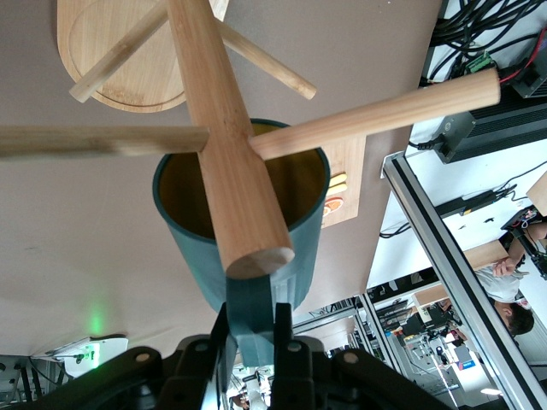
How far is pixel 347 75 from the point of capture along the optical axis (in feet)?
1.452

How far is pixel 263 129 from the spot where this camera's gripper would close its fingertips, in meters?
0.105

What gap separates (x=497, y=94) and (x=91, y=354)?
1356 millimetres

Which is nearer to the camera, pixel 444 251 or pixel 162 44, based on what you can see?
pixel 162 44

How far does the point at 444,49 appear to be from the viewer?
18.34 inches

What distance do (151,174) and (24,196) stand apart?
0.171 meters

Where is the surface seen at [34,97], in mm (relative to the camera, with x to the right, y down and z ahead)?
(-252, -116, 342)

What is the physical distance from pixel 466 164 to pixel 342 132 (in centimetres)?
82.5

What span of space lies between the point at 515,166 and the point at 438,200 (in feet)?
0.713

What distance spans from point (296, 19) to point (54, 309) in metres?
0.845

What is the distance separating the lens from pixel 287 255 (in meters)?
0.110

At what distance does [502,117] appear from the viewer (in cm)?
55.3

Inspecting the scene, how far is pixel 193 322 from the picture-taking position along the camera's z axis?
1267 millimetres

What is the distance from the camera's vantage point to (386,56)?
1.426ft

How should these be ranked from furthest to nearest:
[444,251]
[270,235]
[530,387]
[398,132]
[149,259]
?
[149,259] → [398,132] → [444,251] → [530,387] → [270,235]

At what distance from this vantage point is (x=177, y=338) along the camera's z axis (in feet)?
4.658

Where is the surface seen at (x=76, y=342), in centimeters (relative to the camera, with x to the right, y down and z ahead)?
(-64.3, 43.0, 105.6)

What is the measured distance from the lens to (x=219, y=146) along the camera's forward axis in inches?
4.76

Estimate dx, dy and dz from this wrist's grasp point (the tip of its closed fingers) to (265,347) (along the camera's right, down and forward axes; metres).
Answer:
(0.006, -0.006, -0.030)

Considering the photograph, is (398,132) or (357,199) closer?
(398,132)

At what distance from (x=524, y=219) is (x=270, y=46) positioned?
4.915 ft

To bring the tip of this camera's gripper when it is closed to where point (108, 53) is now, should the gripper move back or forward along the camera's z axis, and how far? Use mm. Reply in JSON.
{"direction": "forward", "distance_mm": 34}

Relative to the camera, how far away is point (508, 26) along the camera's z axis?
44.3cm

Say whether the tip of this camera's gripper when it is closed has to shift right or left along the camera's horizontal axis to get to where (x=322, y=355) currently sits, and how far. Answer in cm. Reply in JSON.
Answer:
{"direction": "right", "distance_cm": 2.7}

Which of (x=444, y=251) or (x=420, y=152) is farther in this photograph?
(x=420, y=152)

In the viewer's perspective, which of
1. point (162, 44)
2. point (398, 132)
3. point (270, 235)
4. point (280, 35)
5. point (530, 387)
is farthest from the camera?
point (398, 132)

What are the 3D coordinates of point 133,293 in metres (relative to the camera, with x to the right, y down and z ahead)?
(-0.370, 0.220, 0.856)
